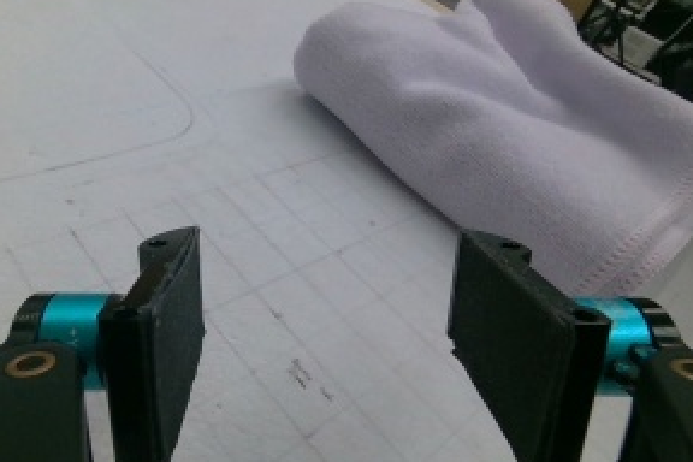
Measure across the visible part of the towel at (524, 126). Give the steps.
Real span: about 17.1 cm
Edge pixels: (354, 3), (686, 242)
Apparent span = sqrt((686 - 354)^2 + (242 - 3)^2) = 409 px
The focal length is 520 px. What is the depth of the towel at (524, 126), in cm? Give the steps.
Depth = focal length * real span / apparent span = 520 * 17.1 / 409 = 21.7 cm
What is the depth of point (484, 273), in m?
0.09
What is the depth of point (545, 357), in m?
0.07
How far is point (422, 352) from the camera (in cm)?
17.2
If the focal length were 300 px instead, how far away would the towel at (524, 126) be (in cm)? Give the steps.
Depth = focal length * real span / apparent span = 300 * 17.1 / 409 = 12.5 cm
